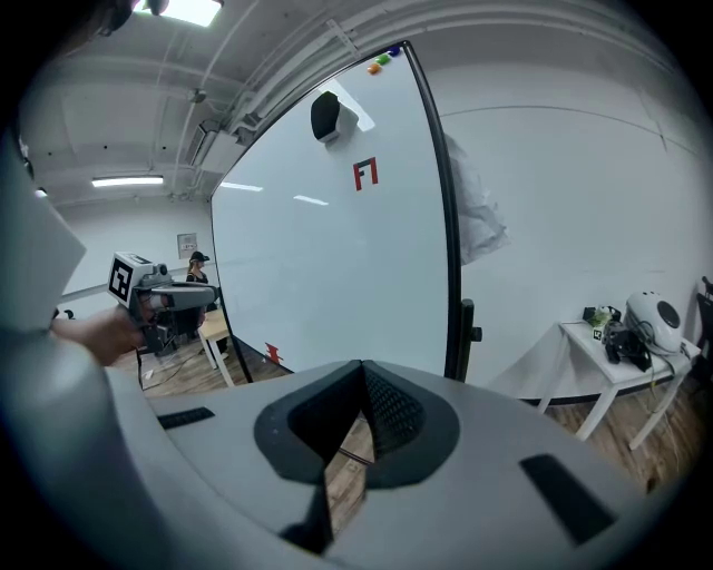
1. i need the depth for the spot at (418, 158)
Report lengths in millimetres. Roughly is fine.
239 mm
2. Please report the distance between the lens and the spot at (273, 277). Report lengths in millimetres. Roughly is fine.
508 mm
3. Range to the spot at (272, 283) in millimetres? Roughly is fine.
518 mm
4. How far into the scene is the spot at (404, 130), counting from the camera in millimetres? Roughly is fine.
235 mm
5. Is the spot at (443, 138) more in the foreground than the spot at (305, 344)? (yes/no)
yes
